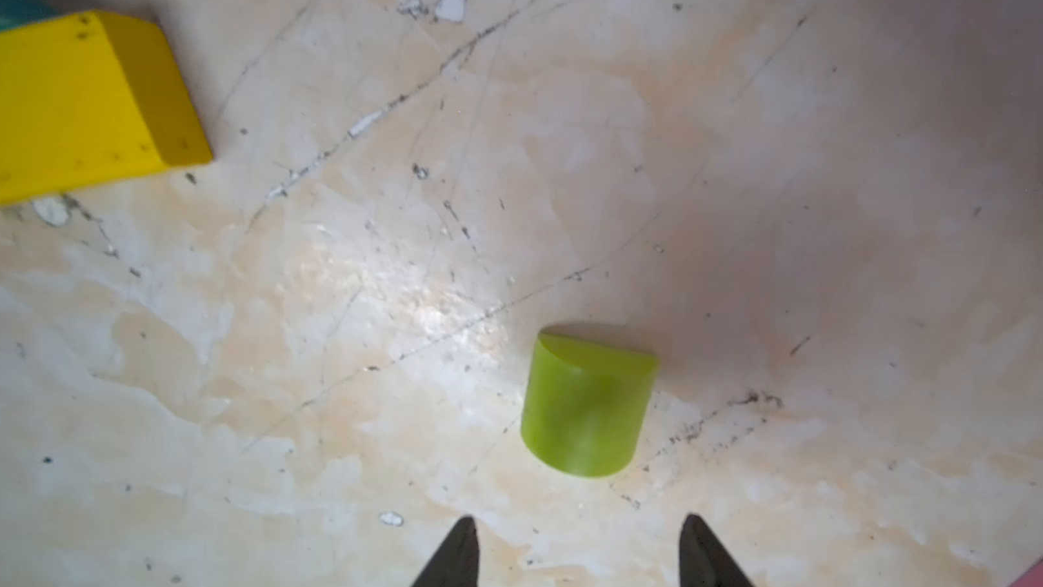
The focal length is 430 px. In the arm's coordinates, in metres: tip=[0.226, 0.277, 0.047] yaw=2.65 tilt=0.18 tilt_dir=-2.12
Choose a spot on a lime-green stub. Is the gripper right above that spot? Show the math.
Lime-green stub: at (588, 389)
Spot straight below the gripper: (571, 475)
Gap right in the image ≈ 0.004 m
Gap up in the image ≈ 0.024 m
Image right, in the arm's axes = (cos(yaw), sin(yaw)) = (cos(2.65), sin(2.65)) = (-0.882, 0.472)
Image up, in the arm's axes = (-sin(yaw), cos(yaw)) = (-0.472, -0.882)
Move = gap right × image right + gap up × image up = 0.004 × (-0.882, 0.472) + 0.024 × (-0.472, -0.882) = (-0.015, -0.019) m
New position = tip + move = (0.226, 0.277) + (-0.015, -0.019) = (0.211, 0.258) m
Distance to move = √((-0.015)² + (-0.019)²) = 0.024 m
Lined up (within 0.02 m)? 0.024 ≥ 0.02, so no
